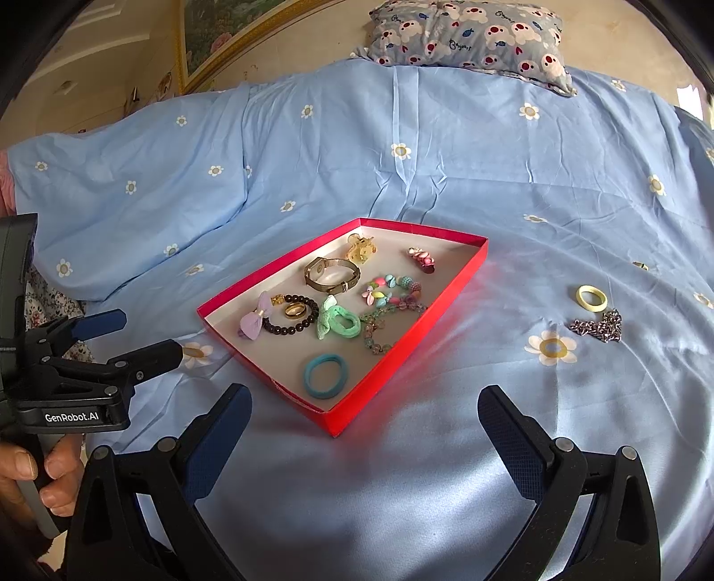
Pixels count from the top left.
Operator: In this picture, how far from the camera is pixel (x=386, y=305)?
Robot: ~26.7 centimeters
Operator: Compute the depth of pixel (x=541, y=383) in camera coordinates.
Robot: ~15.5 centimeters
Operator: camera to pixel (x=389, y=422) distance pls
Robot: ~15.3 centimeters
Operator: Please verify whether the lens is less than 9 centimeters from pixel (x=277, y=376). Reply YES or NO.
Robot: NO
